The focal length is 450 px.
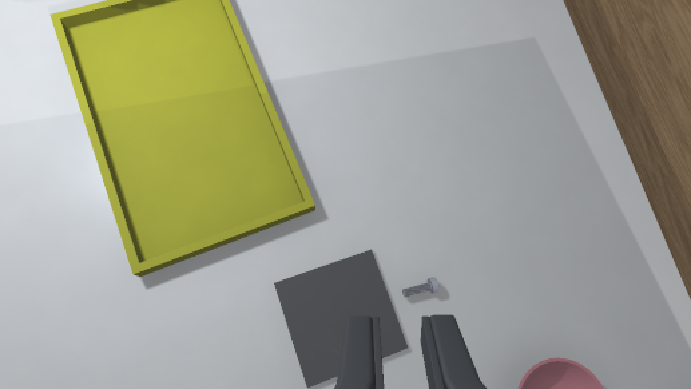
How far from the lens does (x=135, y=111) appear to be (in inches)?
18.32

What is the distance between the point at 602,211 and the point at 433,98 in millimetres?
220

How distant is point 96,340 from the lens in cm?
40.2

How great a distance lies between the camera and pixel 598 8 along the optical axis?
70.0cm

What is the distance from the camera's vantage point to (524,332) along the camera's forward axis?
433 millimetres

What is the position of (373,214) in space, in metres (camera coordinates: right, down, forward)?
(0.029, 0.021, 0.457)

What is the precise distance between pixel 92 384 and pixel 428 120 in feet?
1.329

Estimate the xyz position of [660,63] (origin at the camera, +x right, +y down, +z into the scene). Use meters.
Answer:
(0.431, -0.179, 0.609)

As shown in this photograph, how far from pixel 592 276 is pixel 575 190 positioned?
0.305 feet

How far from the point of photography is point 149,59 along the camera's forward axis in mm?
484

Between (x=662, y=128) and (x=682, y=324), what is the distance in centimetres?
30.4

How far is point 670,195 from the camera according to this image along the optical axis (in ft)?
2.076

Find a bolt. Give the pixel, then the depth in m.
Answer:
[423,288], 0.428 m

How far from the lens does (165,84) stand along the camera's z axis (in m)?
0.477

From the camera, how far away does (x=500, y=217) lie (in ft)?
1.532

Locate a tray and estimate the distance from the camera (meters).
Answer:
[179, 122], 0.466 meters

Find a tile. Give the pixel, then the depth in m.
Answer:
[326, 310], 0.420 m
